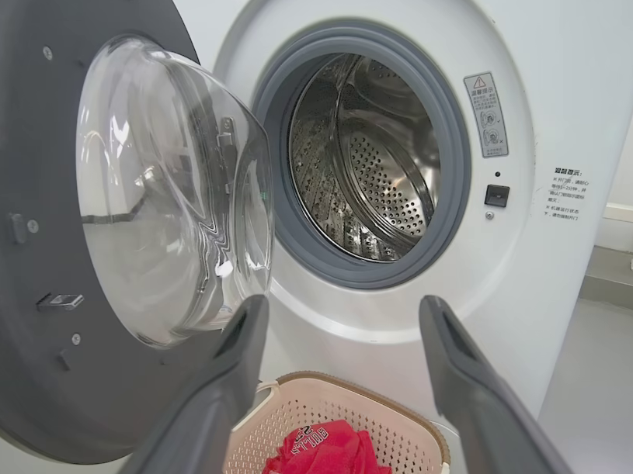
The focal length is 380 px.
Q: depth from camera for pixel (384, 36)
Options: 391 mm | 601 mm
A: 391 mm
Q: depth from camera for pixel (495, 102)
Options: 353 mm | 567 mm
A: 353 mm
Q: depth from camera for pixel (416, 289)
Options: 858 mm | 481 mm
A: 481 mm
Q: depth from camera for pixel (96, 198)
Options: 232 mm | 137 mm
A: 232 mm
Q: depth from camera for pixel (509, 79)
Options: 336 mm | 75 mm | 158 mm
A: 336 mm
